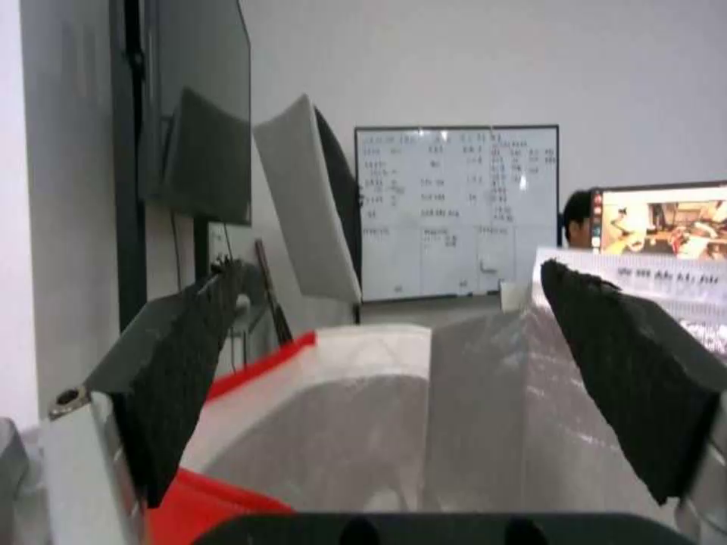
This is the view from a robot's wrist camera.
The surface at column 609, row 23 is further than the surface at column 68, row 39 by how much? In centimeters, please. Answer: 213 centimetres
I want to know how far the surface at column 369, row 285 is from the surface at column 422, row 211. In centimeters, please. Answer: 59 centimetres
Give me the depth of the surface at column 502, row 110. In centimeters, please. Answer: 283 centimetres
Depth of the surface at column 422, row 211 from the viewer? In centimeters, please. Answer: 282 centimetres
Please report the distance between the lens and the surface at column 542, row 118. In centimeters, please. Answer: 284 centimetres
